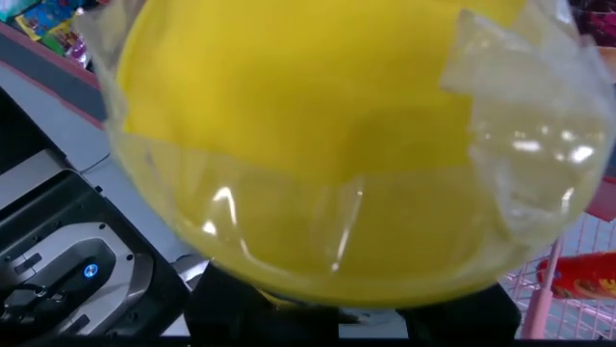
the point at (79, 156) camera distance (feet): 5.0
the point at (97, 165) camera distance (feet): 4.9
the point at (67, 125) camera distance (feet): 5.2
the point at (55, 90) camera distance (feet): 5.5
the point at (30, 102) camera distance (feet): 5.5
the point at (589, 279) camera distance (feet): 1.4
measured depth of the point at (23, 30) (feet): 3.6
